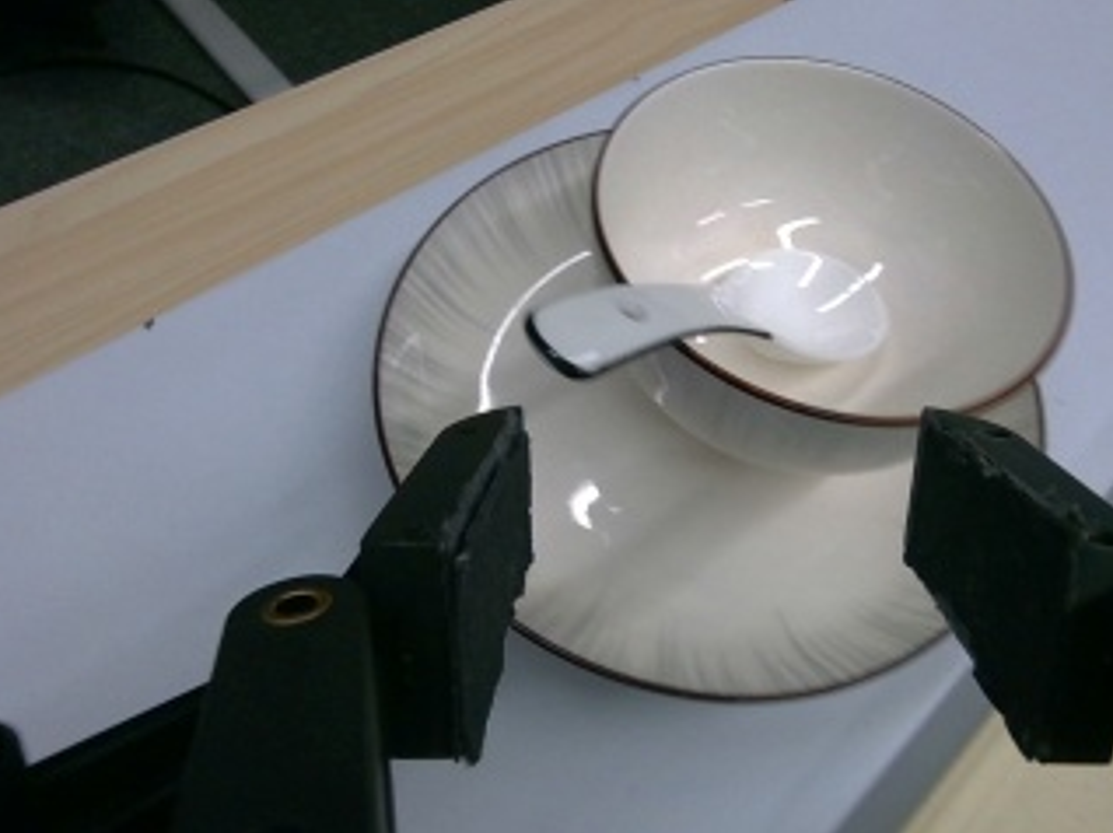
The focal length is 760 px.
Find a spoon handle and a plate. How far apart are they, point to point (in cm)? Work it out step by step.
Spoon handle: pixel (607, 323), depth: about 13.8 cm
Plate: pixel (722, 586), depth: about 20.0 cm
Offset in the image plane: about 6.7 cm
Depth offset = 20.0 - 13.8 = 6.2 cm
Distance = sqrt(offset in the image plane^2 + depth offset^2) = sqrt(6.7^2 + 6.2^2) = 9.1 cm
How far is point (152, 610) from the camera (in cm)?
19.0
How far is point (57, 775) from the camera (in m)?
0.060
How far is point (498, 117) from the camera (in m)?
0.319
